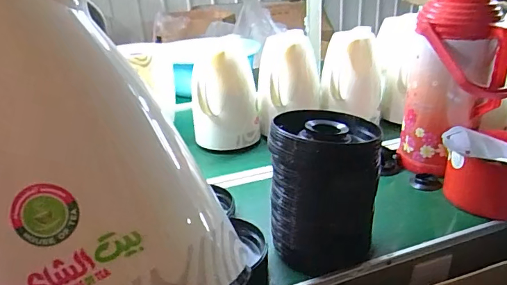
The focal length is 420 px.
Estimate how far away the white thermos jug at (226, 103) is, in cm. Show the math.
Edges: (217, 44), (229, 152)
True size ~ 26.1 cm
Size in pixels = sqrt((229 - 217)**2 + (152 - 44)**2) = 109 px
Depth = focal length * true size / size in pixels = 420 * 26.1 / 109 = 100.6 cm
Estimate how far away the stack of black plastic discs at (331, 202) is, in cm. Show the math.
Edges: (321, 109), (321, 275)
True size ~ 25.1 cm
Size in pixels = 275 - 109 = 166 px
Depth = focal length * true size / size in pixels = 420 * 25.1 / 166 = 63.5 cm
